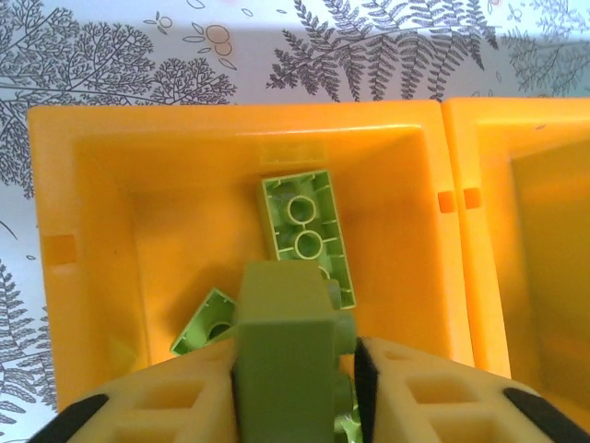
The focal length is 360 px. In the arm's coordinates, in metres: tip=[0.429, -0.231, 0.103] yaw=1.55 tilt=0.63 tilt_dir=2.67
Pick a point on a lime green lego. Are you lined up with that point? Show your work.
Lime green lego: pixel (298, 203)
Spot straight below the gripper: (305, 353)
Gap right in the image ≈ 0.018 m
Gap up in the image ≈ 0.049 m
Image right, in the arm's axes = (cos(yaw), sin(yaw)) = (cos(1.55), sin(1.55)) = (0.021, 1.000)
Image up, in the arm's axes = (-sin(yaw), cos(yaw)) = (-1.000, 0.021)
Move = gap right × image right + gap up × image up = 0.018 × (0.021, 1.000) + 0.049 × (-1.000, 0.021) = (-0.049, 0.019) m
New position = tip + move = (0.429, -0.231) + (-0.049, 0.019) = (0.380, -0.212) m
Distance to move = √((-0.049)² + 0.019²) = 0.053 m
Lined up (within 0.02 m)? 0.053 ≥ 0.02, so no
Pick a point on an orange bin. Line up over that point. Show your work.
Orange bin: pixel (146, 188)
Spot straight below the gripper: (305, 353)
Gap right in the image ≈ -0.047 m
Gap up in the image ≈ 0.055 m
Image right, in the arm's axes = (cos(yaw), sin(yaw)) = (cos(1.55), sin(1.55)) = (0.021, 1.000)
Image up, in the arm's axes = (-sin(yaw), cos(yaw)) = (-1.000, 0.021)
Move = gap right × image right + gap up × image up = -0.047 × (0.021, 1.000) + 0.055 × (-1.000, 0.021) = (-0.056, -0.046) m
New position = tip + move = (0.429, -0.231) + (-0.056, -0.046) = (0.373, -0.277) m
Distance to move = √((-0.056)² + (-0.046)²) = 0.072 m
Lined up before the move (within 0.02 m)? 0.072 ≥ 0.02, so no
